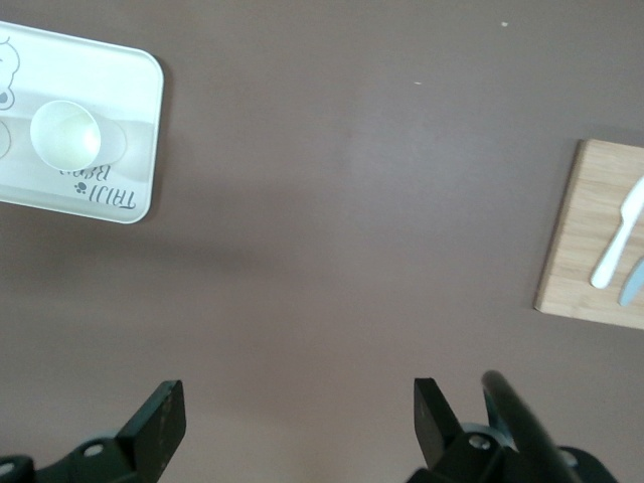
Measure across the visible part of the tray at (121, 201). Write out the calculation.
Actual size ≈ 22.4 cm
Edge pixels: (64, 213), (84, 39)
Apparent size = sqrt((84 - 64)^2 + (213 - 39)^2) = 175 px
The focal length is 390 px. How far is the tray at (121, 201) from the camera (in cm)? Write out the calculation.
Depth = focal length * actual size / apparent size = 390 * 22.4 / 175 = 49.9 cm
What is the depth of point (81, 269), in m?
0.539
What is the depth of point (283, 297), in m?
0.546
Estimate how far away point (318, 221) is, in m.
0.527
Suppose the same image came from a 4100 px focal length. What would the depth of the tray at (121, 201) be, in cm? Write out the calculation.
Depth = focal length * actual size / apparent size = 4100 * 22.4 / 175 = 524.8 cm
